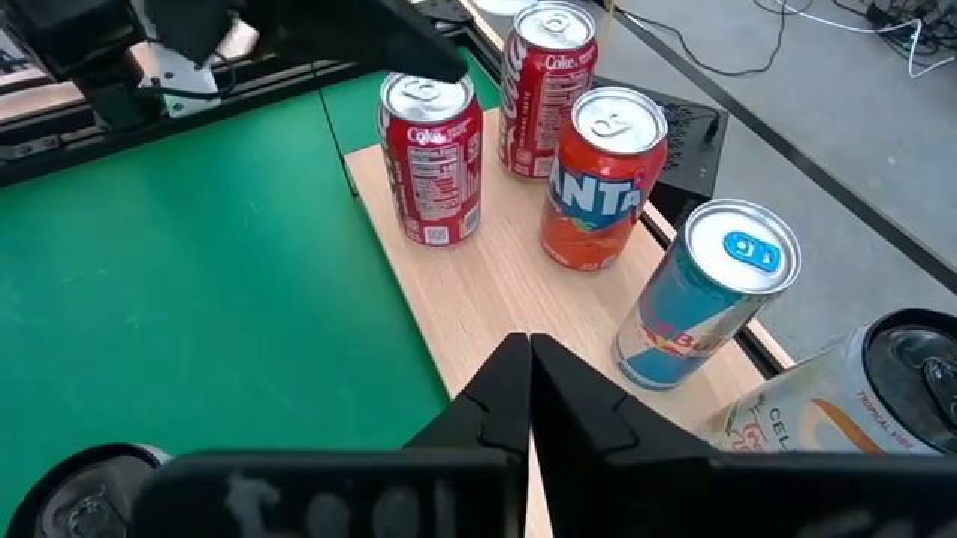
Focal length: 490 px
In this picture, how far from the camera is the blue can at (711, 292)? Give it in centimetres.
21 centimetres
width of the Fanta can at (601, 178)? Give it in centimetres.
6 centimetres
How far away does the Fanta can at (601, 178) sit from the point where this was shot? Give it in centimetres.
27 centimetres
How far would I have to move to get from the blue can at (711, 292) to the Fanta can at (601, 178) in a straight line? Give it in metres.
0.09 metres
